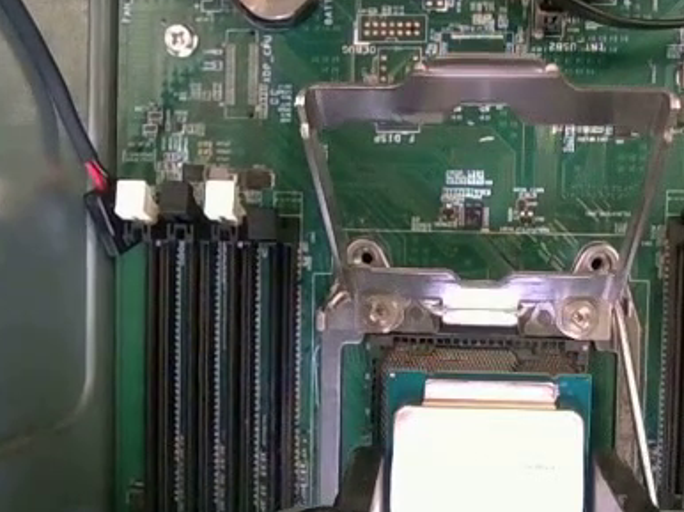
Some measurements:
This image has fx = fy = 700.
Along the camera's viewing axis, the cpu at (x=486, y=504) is 13.7 cm out.
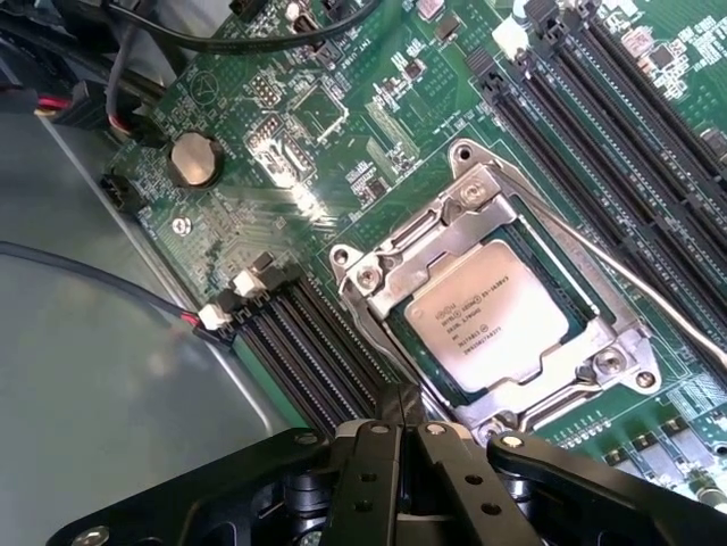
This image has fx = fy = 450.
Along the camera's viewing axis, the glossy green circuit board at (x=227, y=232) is 17.8 cm out.
